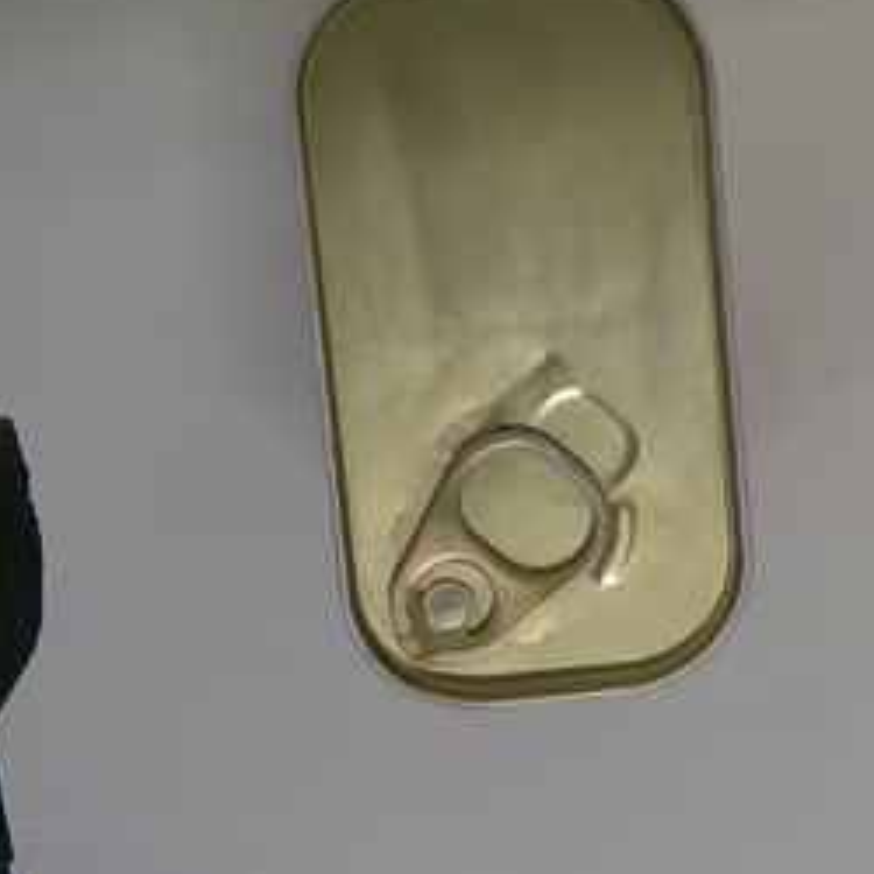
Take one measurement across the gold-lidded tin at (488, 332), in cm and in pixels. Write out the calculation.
Physical size ≈ 5.4 cm
Edge pixels: (323, 347), (726, 311)
Size in the image = √((726 - 323)² + (347 - 311)²) = 405 px
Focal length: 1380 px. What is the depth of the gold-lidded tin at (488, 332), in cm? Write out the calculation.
Depth = focal length · physical size / size in the image = 1380 · 5.4 / 405 = 18.4 cm
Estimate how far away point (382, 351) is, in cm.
18.4
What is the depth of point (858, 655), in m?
0.243
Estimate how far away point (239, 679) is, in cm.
23.1
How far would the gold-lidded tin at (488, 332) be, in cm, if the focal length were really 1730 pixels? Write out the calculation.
Depth = focal length · physical size / size in the image = 1730 · 5.4 / 405 = 23.1 cm
